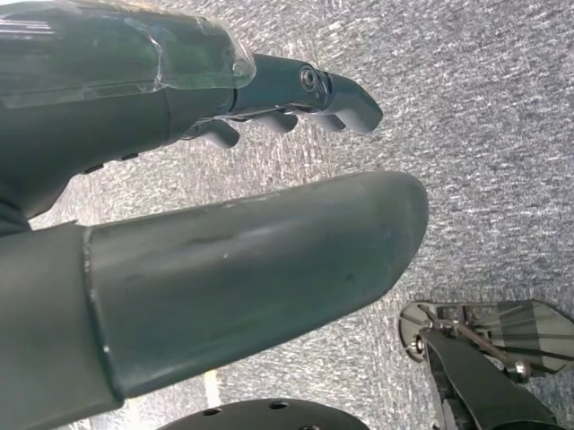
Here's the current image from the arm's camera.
> Tell me which of the spot at pixel (367, 401) and the spot at pixel (482, 144) is more distant from the lens.
a. the spot at pixel (367, 401)
b. the spot at pixel (482, 144)
a
> What is the direct line distance between the spot at pixel (505, 116) and the spot at pixel (521, 313)?
a. 101 mm
b. 364 mm
c. 237 mm
d. 155 mm
c
> distance camera the spot at pixel (521, 313)
a. 641 mm
b. 450 mm
b
